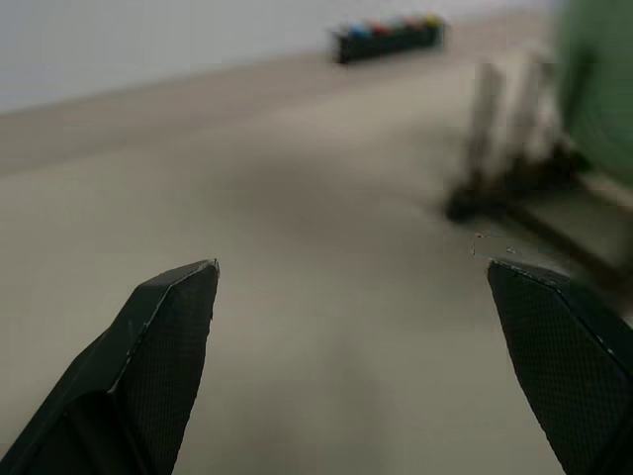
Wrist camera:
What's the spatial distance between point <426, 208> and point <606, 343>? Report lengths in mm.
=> roughly 230 mm
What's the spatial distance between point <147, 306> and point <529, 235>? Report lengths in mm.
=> roughly 253 mm
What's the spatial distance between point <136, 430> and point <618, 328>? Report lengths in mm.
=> roughly 81 mm
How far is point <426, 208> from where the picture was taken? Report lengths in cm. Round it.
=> Maybe 29 cm.
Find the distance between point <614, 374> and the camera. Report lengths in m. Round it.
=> Roughly 0.06 m from the viewpoint.
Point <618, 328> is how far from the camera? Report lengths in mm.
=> Point <618, 328> sits about 65 mm away.
